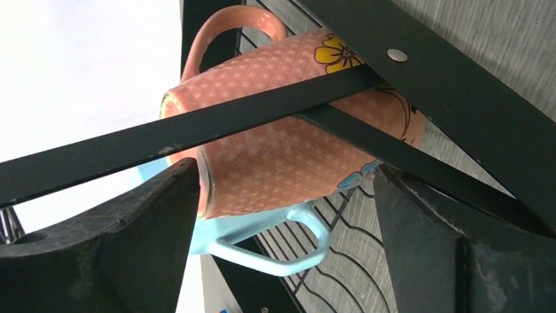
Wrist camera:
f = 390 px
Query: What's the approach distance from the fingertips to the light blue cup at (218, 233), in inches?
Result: It's 0.6 inches.
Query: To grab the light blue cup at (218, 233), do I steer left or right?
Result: Left!
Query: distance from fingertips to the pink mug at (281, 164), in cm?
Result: Roughly 0.6 centimeters.
